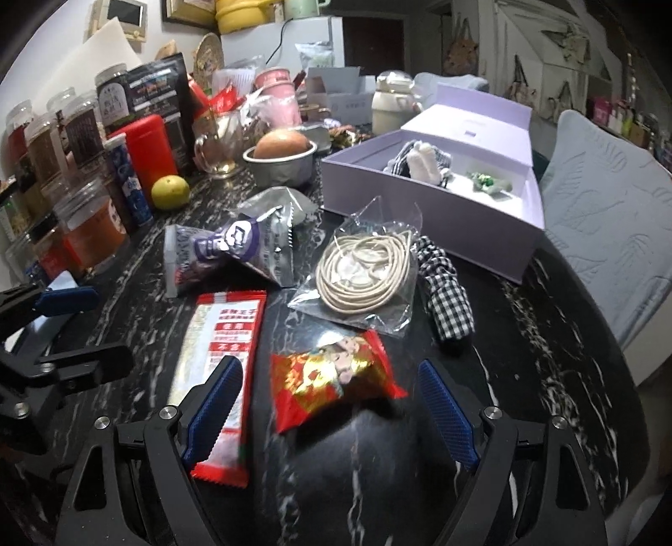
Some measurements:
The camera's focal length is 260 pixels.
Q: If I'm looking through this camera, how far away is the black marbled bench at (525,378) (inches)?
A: 5 in
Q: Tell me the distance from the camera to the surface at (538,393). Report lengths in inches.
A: 5 in
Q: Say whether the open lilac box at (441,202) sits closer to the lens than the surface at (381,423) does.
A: No
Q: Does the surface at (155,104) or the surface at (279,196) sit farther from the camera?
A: The surface at (155,104)
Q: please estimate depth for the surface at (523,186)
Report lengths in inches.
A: 11 in
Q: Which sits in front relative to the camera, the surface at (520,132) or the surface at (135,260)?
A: The surface at (135,260)
